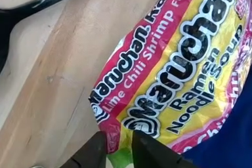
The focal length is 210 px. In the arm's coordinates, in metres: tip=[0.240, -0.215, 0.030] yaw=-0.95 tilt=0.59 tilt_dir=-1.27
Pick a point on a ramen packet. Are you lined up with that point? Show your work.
Ramen packet: pixel (187, 73)
Where the gripper would land: (119, 138)
Offset right in the image: about 0.028 m
Offset up in the image: about 0.034 m
Image right, in the arm's axes = (cos(yaw), sin(yaw)) = (cos(-0.95), sin(-0.95)) = (0.582, -0.813)
Image up, in the arm's axes = (-sin(yaw), cos(yaw)) = (0.813, 0.582)
Move = offset right * image right + offset up * image up = 0.028 * (0.582, -0.813) + 0.034 * (0.813, 0.582) = (0.044, -0.003) m
New position = tip + move = (0.240, -0.215) + (0.044, -0.003) = (0.284, -0.218) m
Length of the move = sqrt(0.044^2 + (-0.003)^2) = 0.044 m
Lined up (within 0.02 m)? 0.044 >= 0.02, so no
